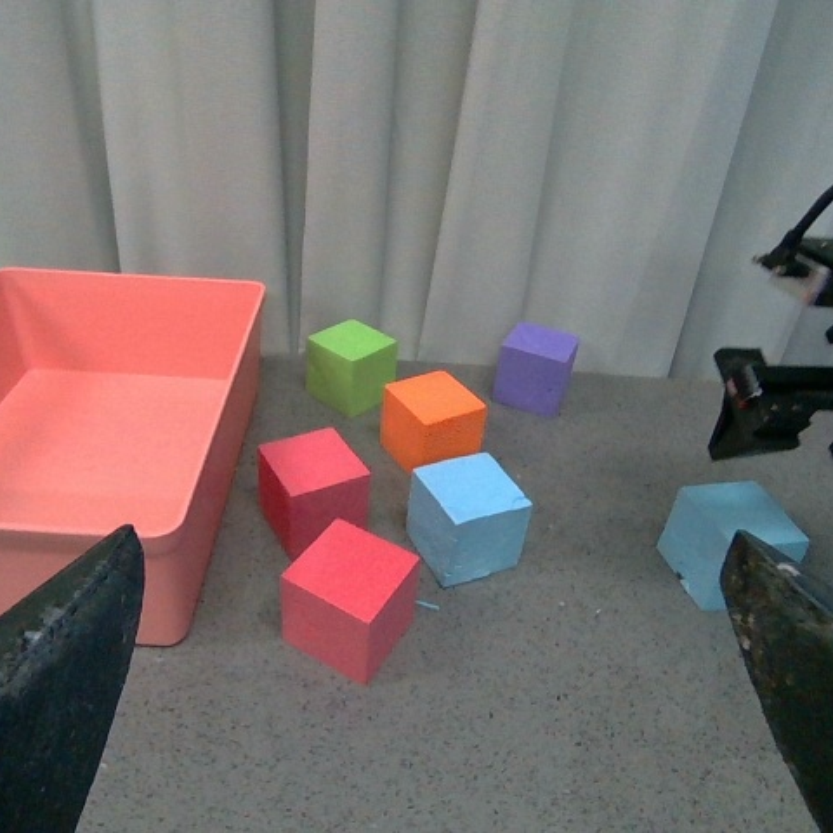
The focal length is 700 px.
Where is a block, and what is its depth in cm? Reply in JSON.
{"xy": [351, 589], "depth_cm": 38.5}
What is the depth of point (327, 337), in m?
0.640
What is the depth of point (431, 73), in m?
0.599
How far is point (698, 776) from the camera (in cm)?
36.7
